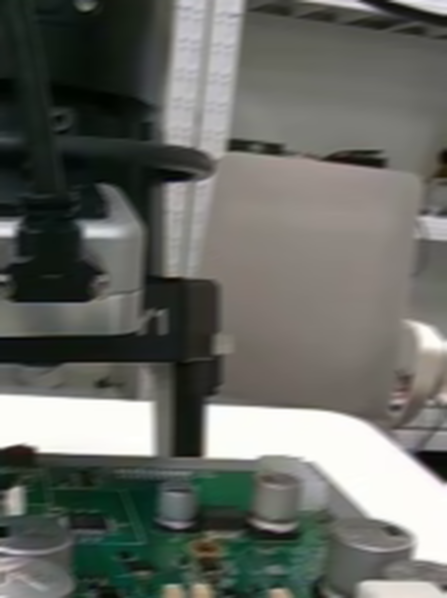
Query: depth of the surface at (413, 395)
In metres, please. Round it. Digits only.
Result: 1.8
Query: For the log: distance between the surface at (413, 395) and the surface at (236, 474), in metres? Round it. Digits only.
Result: 1.6
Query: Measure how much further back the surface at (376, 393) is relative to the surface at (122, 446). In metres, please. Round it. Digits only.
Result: 1.2
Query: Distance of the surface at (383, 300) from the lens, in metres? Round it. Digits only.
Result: 2.0
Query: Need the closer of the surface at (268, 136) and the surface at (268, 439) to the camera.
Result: surface at (268, 439)
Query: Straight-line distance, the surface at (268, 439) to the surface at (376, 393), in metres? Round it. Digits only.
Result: 1.1
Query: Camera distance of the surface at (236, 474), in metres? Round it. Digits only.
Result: 0.3
